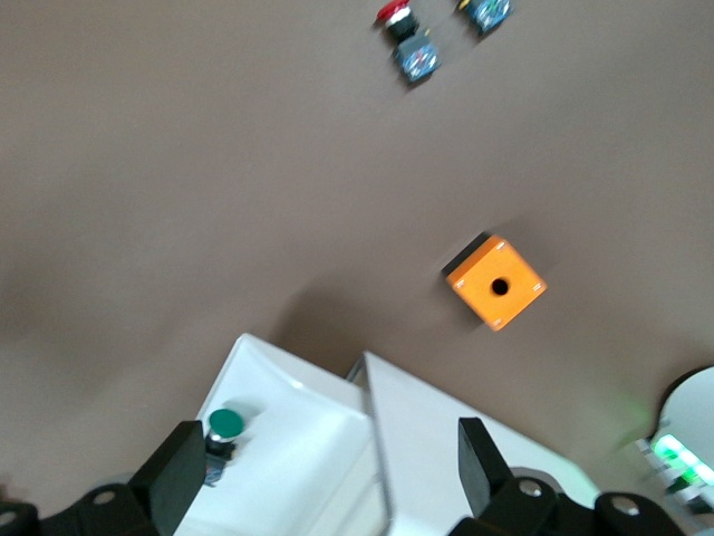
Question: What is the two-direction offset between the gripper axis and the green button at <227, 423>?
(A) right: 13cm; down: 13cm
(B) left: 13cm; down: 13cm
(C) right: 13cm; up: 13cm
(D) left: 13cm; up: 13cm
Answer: (B) left: 13cm; down: 13cm

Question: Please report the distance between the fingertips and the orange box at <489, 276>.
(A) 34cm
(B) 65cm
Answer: (A) 34cm

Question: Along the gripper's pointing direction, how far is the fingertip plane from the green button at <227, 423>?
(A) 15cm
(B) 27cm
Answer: (B) 27cm

